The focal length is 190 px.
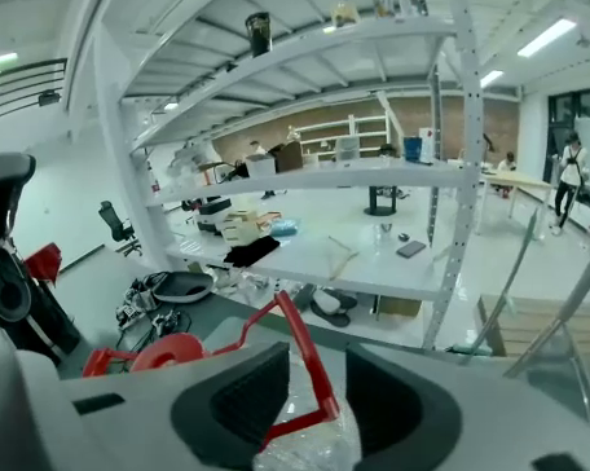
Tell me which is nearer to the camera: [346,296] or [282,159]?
[282,159]

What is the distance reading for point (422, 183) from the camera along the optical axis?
18.87 inches

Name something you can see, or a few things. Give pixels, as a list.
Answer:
- handle (308,351)

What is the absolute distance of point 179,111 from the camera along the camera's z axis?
30.79 inches

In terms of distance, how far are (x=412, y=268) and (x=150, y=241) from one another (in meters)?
1.845

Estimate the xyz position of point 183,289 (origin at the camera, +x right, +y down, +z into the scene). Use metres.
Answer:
(-0.856, 0.394, 1.355)

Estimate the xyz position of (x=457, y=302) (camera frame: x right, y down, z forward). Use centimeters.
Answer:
(126.5, 50.9, 117.4)

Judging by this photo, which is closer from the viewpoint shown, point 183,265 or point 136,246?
point 183,265

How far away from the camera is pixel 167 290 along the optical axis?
1.300 meters

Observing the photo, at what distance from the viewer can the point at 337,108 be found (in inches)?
192.87

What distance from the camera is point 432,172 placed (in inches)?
17.95

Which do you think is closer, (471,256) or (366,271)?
(366,271)

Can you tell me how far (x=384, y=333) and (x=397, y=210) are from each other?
8.390 feet

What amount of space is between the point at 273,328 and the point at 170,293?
0.915 m

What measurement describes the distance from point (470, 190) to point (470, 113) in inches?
8.27

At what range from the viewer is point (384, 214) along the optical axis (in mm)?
2861

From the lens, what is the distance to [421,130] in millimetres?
3908

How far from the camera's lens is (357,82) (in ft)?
2.806
